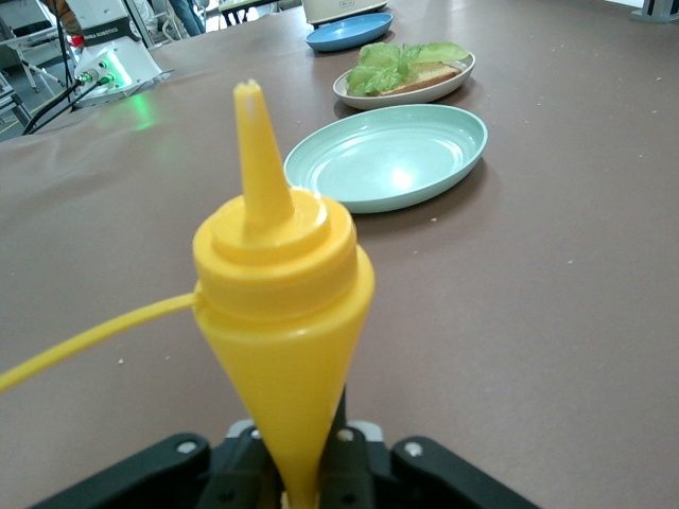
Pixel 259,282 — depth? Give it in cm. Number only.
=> 7.6
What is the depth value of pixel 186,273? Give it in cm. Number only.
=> 35.5
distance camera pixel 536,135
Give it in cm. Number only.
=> 40.1
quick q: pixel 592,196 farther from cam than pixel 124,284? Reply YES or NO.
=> NO
